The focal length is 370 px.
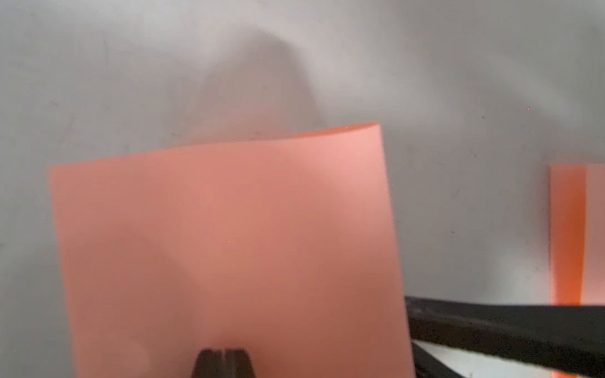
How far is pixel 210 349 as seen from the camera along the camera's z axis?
94 mm

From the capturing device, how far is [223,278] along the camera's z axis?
0.095 metres

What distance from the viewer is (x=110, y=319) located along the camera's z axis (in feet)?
0.274

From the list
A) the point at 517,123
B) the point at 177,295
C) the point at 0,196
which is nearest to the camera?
the point at 0,196

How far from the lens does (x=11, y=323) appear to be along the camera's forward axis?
0.072 metres

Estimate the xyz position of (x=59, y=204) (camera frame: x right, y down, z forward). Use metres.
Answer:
(-0.054, 0.003, 0.075)

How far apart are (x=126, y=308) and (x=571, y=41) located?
0.216 m

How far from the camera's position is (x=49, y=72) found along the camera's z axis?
0.234 ft

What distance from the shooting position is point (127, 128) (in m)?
0.082

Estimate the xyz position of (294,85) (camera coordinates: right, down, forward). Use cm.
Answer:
(-0.3, -2.8, 10.7)

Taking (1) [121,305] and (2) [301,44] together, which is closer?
(1) [121,305]

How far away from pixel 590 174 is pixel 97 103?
211 millimetres

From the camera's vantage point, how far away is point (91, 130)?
0.254 ft

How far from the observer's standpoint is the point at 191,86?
90 mm

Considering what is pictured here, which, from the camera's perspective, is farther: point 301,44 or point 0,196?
point 301,44

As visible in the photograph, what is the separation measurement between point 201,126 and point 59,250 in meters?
0.043
